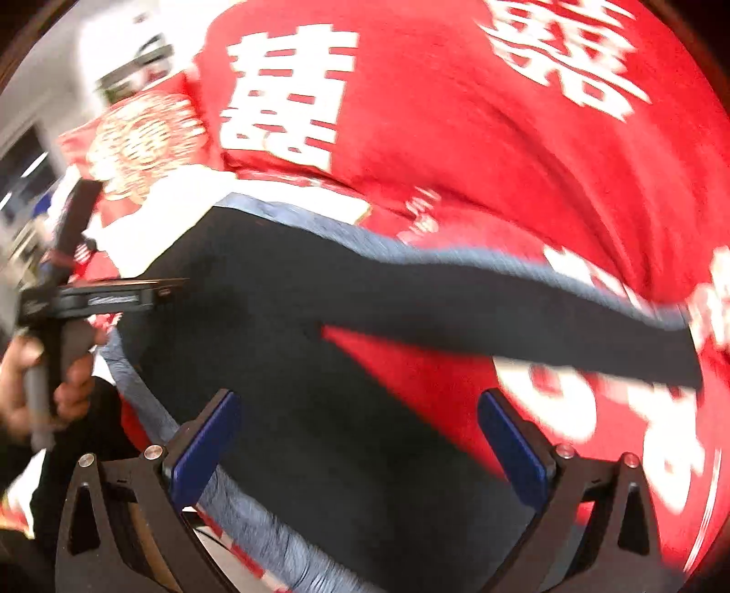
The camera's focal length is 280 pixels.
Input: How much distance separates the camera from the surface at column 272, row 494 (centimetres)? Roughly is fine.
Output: Approximately 18 centimetres
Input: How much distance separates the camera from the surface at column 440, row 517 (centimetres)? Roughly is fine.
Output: Approximately 16 centimetres
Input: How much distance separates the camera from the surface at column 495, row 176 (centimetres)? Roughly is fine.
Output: Approximately 31 centimetres
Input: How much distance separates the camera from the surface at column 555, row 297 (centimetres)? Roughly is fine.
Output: Approximately 28 centimetres
